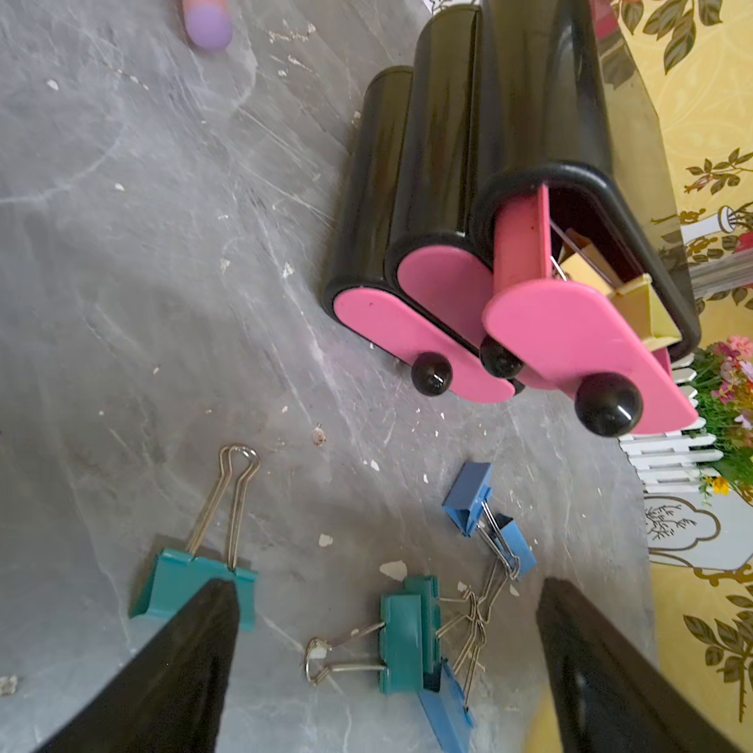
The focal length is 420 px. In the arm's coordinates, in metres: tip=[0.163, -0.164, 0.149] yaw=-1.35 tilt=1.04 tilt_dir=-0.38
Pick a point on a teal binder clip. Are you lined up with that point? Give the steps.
Teal binder clip: pixel (184, 571)
Spot straight below the gripper: (169, 560)
Offset right in the image ≈ 0.007 m
Offset up in the image ≈ -0.005 m
Image right, in the arm's axes = (cos(yaw), sin(yaw)) = (cos(-1.35), sin(-1.35)) = (0.219, -0.976)
Image up, in the arm's axes = (-sin(yaw), cos(yaw)) = (0.976, 0.219)
Move = offset right · image right + offset up · image up = 0.007 · (0.219, -0.976) + (-0.005) · (0.976, 0.219) = (-0.003, -0.008) m
New position = tip + move = (0.163, -0.164) + (-0.003, -0.008) = (0.160, -0.172) m
Distance to move = √((-0.003)² + (-0.008)²) = 0.009 m
Lined up (within 0.02 m)? 0.009 < 0.02, so yes
